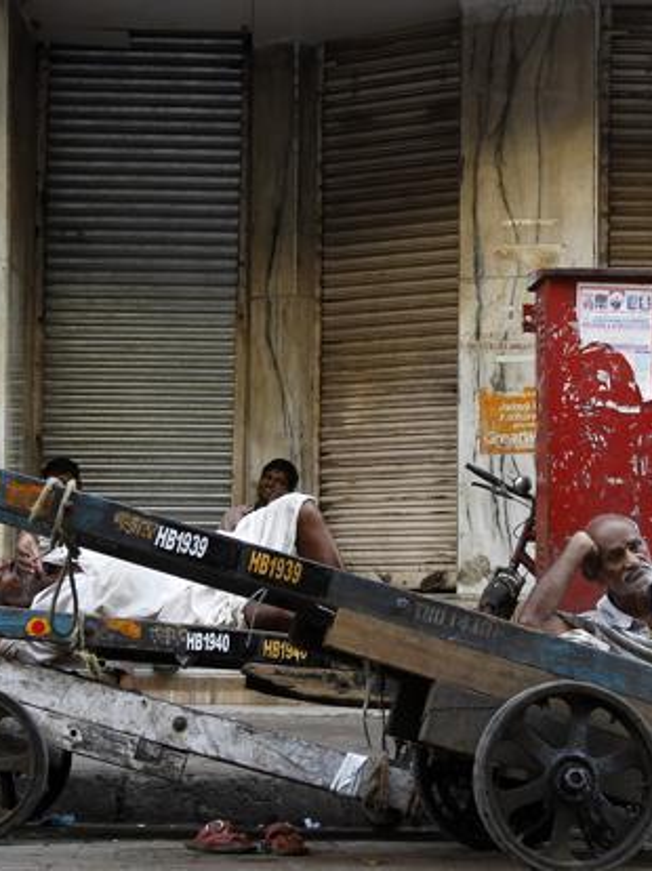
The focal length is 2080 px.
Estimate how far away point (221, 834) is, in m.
6.770
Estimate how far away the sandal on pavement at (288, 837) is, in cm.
682.0
